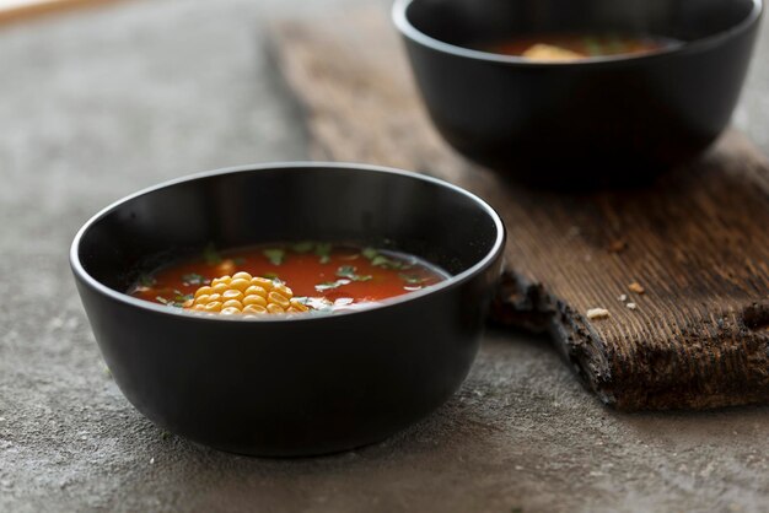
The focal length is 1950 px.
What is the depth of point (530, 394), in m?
0.74
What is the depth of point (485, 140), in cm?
86.0
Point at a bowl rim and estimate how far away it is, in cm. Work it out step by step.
Pixel: (286, 319)
Edge pixels: (69, 257), (504, 231)
Apparent size = √((504 - 69)² + (257 - 231)²) = 436 px
Real size ≈ 15.1 cm
Distance = focal length × real size / apparent size = 1950 × 15.1 / 436 = 67.5 cm
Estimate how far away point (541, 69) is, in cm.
82.3
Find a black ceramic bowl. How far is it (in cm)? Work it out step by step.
Pixel: (288, 352)
Edge pixels: (89, 316), (490, 293)
Apparent size = √((490 - 89)² + (316 - 293)²) = 402 px
Real size ≈ 13.9 cm
Distance = focal length × real size / apparent size = 1950 × 13.9 / 402 = 67.4 cm
